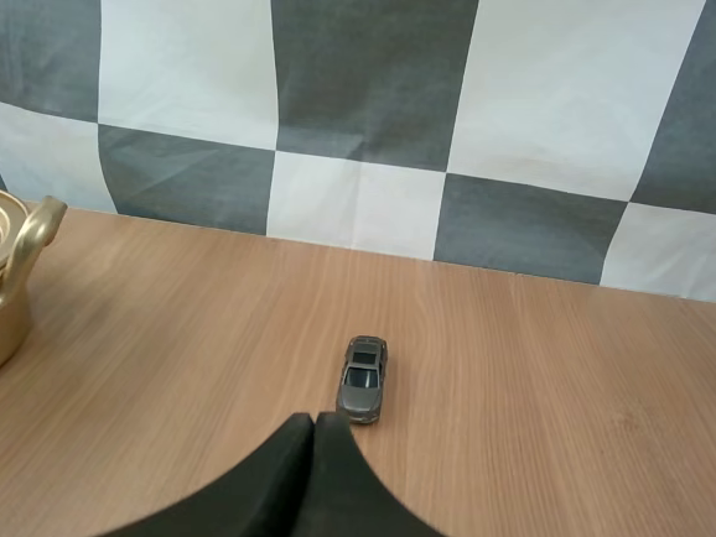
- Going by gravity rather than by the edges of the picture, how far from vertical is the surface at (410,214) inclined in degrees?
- 22 deg.
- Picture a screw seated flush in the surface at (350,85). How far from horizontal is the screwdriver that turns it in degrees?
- 5 deg.
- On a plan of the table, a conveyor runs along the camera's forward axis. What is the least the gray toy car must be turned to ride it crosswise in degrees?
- 83 deg.
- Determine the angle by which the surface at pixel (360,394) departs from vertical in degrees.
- 76 deg.
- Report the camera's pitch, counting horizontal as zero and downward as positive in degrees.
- 31 deg.
